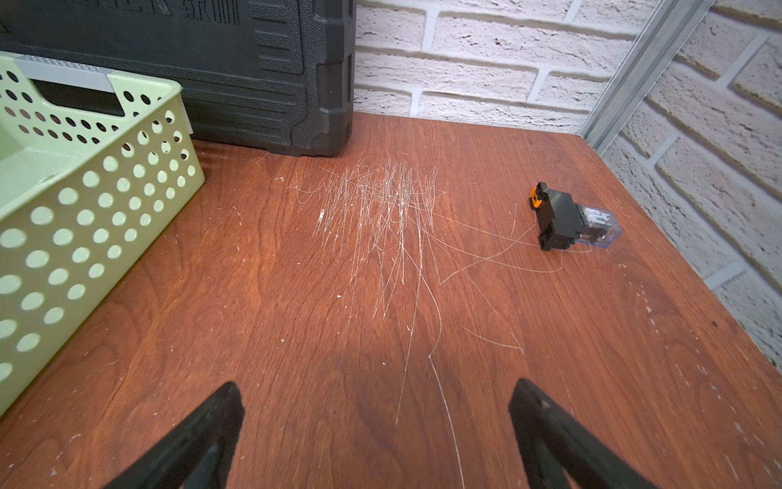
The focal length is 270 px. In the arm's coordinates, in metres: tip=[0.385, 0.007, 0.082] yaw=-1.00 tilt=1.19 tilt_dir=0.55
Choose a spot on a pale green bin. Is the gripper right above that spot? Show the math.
Pale green bin: at (84, 220)
Going straight down, the gripper lands at: (368, 434)
Gap right in the picture ≈ -0.171 m
Gap up in the picture ≈ 0.092 m
Picture right, in the arm's axes = (cos(yaw), sin(yaw)) = (cos(-1.00), sin(-1.00)) = (0.540, -0.841)
Picture up, in the arm's axes = (-sin(yaw), cos(yaw)) = (0.841, 0.540)
Move = gap right × picture right + gap up × picture up = -0.171 × (0.540, -0.841) + 0.092 × (0.841, 0.540) = (-0.015, 0.193) m
Target = tip + move = (0.385, 0.007) + (-0.015, 0.193) = (0.370, 0.200) m
Length of the move = √((-0.015)² + 0.193²) = 0.194 m
Lined up (within 0.02 m)? 0.194 ≥ 0.02, so no
